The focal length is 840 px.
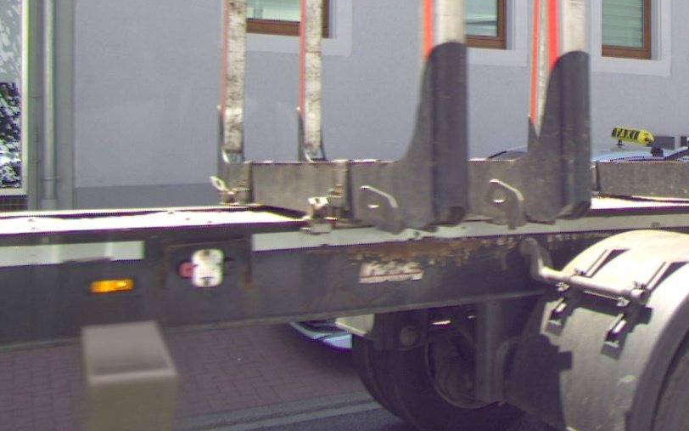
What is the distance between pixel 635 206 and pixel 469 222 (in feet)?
2.04

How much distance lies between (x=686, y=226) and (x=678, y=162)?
0.79 meters

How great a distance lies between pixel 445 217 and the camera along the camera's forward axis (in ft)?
9.59

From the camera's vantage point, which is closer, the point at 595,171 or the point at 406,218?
the point at 595,171

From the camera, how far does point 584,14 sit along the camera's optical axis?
87.4 inches

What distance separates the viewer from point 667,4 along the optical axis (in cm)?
241

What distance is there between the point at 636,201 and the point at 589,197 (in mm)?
370

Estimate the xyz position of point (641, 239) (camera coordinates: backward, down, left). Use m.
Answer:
(-3.15, 0.10, -1.16)

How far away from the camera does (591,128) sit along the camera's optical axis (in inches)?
88.8

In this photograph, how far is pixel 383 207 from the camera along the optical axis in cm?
310

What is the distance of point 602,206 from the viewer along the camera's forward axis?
7.82ft

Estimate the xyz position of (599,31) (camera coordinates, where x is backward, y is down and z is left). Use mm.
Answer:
(-2265, -497, -727)

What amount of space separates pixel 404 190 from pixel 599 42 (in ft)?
4.59

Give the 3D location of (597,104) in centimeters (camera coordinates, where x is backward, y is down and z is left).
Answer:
(-226, -30, -72)

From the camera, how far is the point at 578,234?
314cm

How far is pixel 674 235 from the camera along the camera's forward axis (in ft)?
10.7

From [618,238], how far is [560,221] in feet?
1.60

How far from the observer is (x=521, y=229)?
303 centimetres

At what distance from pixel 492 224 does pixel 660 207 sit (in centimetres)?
62
